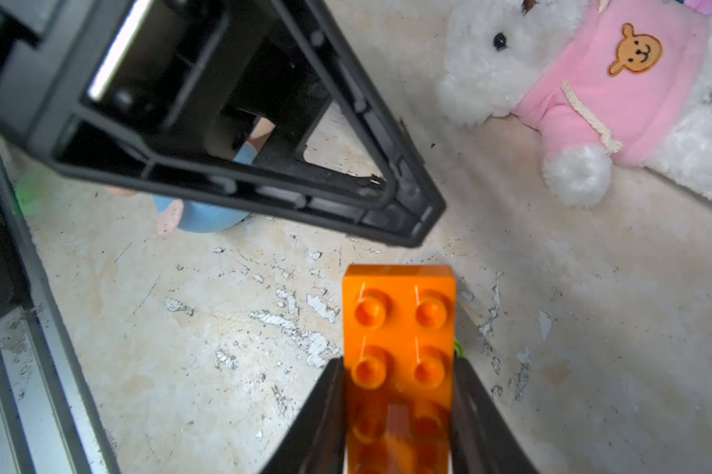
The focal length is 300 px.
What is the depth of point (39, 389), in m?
0.235
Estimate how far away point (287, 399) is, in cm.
22.6
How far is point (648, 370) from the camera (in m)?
0.225
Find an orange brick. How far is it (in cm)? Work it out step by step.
Position in the image: (398, 300)
Opposite edges: (346, 371), (452, 371)
Span in pixels = 452 - 346 = 106 px
Physical span: about 2.8 cm
Depth = focal length * physical span / span in pixels = 300 * 2.8 / 106 = 7.9 cm
